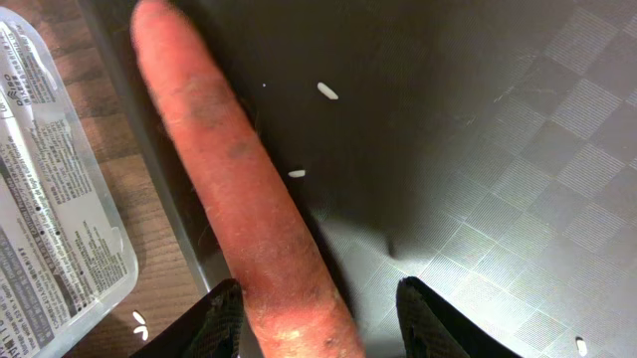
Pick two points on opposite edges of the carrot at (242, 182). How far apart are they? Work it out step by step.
Actual span ≈ 2.3 cm
Endpoints: (202, 202), (274, 167)
Span in pixels = √((274 − 202)² + (202 − 167)²) = 80 px
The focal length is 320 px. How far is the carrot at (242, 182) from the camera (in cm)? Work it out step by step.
Depth = focal length × actual span ÷ span in pixels = 320 × 2.3 ÷ 80 = 9.2 cm
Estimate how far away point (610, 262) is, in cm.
9.7
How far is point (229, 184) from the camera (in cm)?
9.0
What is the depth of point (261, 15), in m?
0.093
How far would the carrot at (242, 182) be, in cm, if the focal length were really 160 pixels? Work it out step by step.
Depth = focal length × actual span ÷ span in pixels = 160 × 2.3 ÷ 80 = 4.6 cm
